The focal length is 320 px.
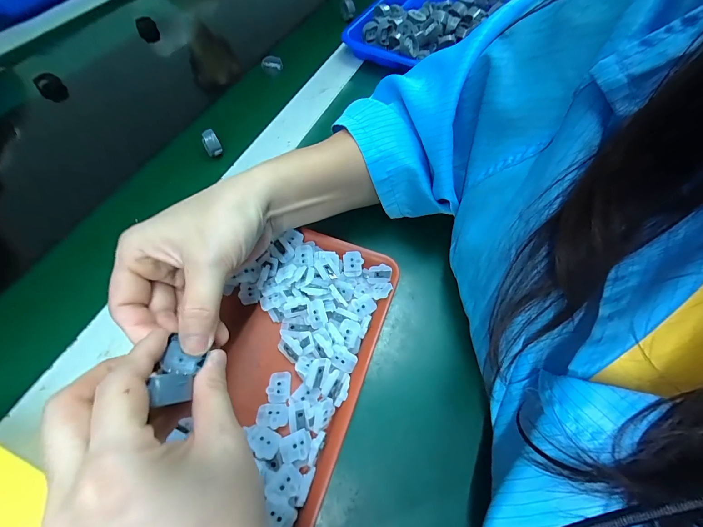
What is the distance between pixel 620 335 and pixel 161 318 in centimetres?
24.9

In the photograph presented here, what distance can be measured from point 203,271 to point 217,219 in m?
0.031

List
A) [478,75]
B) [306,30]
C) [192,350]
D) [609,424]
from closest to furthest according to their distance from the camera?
1. [609,424]
2. [192,350]
3. [478,75]
4. [306,30]

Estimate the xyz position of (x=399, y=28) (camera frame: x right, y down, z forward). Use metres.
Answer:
(0.067, -0.327, 0.450)

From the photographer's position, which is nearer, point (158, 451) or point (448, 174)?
point (158, 451)

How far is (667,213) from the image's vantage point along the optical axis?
0.147 meters

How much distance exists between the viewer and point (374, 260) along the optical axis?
0.932 feet

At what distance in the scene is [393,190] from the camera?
280mm

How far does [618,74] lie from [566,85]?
0.047m

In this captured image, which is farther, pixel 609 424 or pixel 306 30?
pixel 306 30

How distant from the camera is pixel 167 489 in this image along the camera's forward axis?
119mm

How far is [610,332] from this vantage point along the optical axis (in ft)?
0.522

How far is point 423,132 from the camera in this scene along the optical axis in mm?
252

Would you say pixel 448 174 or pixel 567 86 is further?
pixel 448 174

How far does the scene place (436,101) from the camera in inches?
9.60

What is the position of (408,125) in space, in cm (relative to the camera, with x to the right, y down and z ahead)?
(4.7, -11.5, 26.9)

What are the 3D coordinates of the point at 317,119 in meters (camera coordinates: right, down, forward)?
(-0.042, -0.182, 0.407)

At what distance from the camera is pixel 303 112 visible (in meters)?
0.413

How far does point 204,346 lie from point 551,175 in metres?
0.212

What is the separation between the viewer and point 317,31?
571mm

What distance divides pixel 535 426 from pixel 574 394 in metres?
0.027

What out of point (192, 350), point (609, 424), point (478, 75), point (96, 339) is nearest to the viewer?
point (609, 424)

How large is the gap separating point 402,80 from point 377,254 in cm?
15.9
